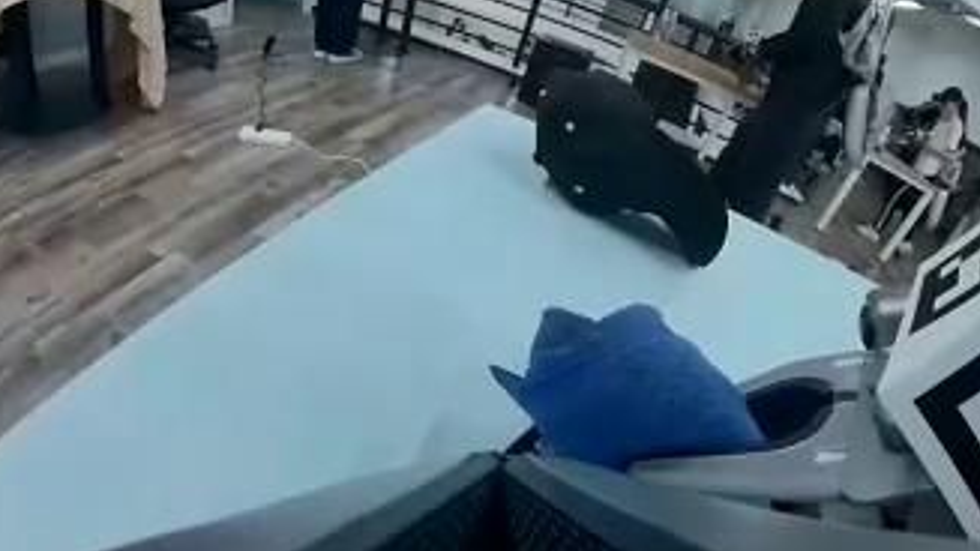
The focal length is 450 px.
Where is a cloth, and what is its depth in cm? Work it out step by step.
Position in the image: (624, 375)
Edges: (509, 394), (730, 379)
Span in pixels = sqrt((730 - 509)**2 + (394 - 379)**2) = 222 px
Actual span ~ 9.9 cm
Depth = focal length * actual span / span in pixels = 450 * 9.9 / 222 = 20.1 cm
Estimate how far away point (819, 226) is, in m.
3.040
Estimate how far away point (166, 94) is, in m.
1.874
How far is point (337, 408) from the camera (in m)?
0.228
